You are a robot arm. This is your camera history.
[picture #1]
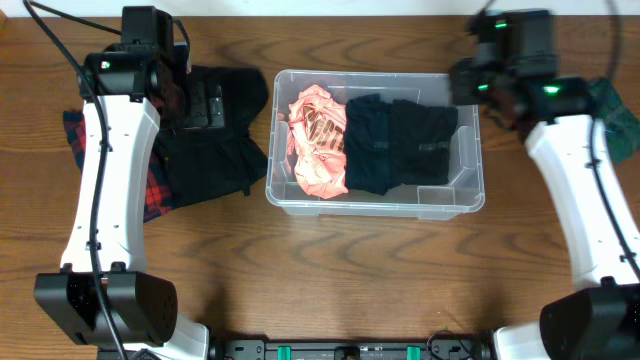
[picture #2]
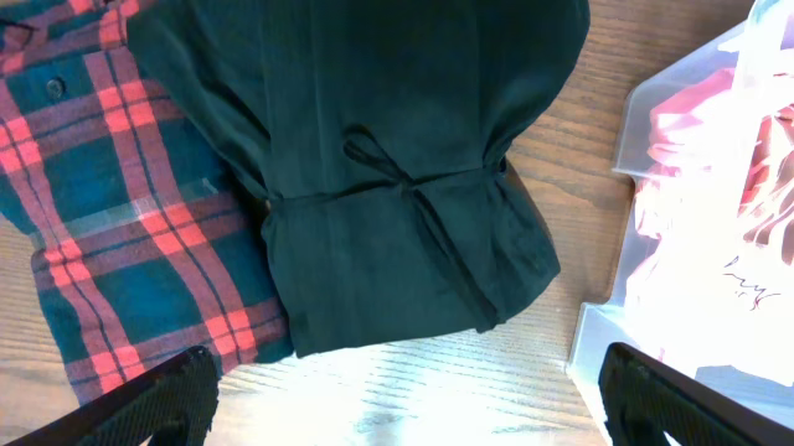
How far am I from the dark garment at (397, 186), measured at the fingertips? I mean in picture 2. 17.1 cm
